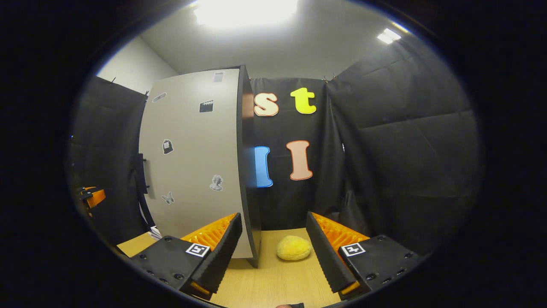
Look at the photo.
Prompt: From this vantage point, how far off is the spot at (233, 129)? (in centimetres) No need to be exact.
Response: 37cm

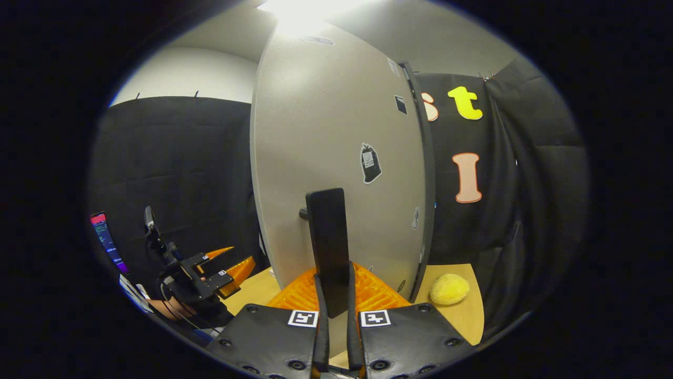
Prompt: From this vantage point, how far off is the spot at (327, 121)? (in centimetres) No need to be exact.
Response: 15cm

